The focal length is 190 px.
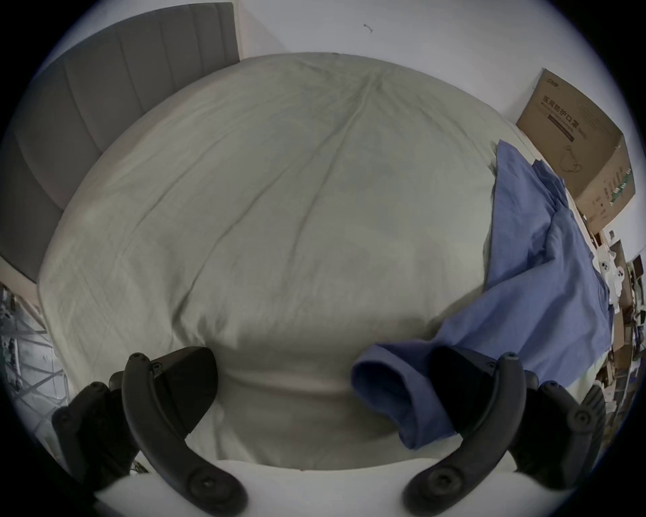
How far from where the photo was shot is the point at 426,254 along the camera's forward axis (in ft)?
0.336

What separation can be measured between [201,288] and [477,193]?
0.219m

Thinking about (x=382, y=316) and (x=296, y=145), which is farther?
(x=296, y=145)

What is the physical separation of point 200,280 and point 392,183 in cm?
13.6

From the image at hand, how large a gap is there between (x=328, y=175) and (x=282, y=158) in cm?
4.0

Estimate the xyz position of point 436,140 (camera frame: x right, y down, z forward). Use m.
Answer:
(0.124, -0.130, 0.159)

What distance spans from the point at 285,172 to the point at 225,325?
103mm

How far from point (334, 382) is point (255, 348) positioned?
0.130 ft

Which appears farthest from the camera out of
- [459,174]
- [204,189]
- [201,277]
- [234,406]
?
[459,174]

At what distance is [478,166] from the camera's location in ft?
0.490

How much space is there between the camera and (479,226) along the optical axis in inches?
4.46

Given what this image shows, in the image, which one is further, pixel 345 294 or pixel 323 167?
pixel 323 167

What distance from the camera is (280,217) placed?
4.18 inches

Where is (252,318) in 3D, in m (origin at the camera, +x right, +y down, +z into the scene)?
(-0.033, 0.028, 0.084)

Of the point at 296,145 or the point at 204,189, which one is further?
the point at 296,145

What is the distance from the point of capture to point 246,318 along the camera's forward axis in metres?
0.084

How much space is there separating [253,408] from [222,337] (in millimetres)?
38

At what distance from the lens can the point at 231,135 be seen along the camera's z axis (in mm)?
147

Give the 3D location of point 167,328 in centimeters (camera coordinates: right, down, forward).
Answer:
(-8.4, 3.7, 7.7)

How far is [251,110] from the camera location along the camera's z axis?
17.2cm

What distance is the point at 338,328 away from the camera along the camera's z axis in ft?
0.279

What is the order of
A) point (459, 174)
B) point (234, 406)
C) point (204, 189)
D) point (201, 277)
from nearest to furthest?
point (234, 406) → point (201, 277) → point (204, 189) → point (459, 174)

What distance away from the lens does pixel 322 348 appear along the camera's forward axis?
0.266 ft
